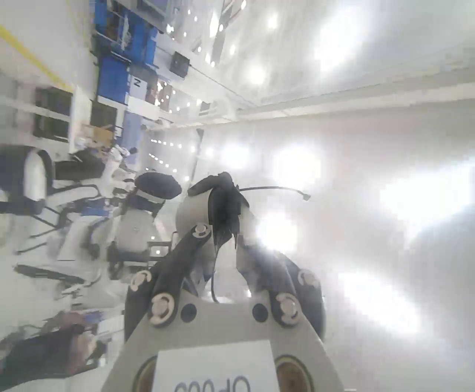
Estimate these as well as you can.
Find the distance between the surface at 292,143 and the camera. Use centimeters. ~473.4 cm
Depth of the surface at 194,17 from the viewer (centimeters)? ~487.4 cm
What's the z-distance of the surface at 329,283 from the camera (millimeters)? ~3094 mm
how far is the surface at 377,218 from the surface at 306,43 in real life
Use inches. ~171.7 in
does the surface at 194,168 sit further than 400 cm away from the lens Yes
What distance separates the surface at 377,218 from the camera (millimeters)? ~3353 mm
